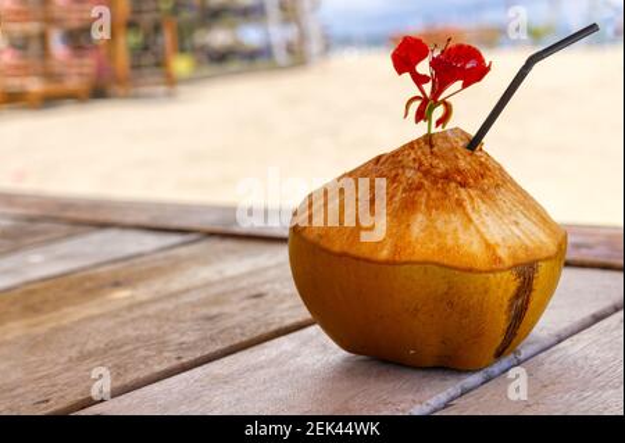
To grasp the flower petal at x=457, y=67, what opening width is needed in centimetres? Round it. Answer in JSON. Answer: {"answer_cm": 3}
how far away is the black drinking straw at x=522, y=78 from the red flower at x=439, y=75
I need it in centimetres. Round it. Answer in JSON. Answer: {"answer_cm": 5}
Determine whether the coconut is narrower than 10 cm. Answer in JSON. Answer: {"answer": false}
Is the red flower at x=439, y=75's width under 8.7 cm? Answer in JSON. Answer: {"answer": true}
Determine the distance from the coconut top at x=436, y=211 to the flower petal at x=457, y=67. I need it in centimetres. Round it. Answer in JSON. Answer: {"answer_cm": 9}
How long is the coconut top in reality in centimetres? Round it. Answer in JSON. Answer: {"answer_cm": 16}
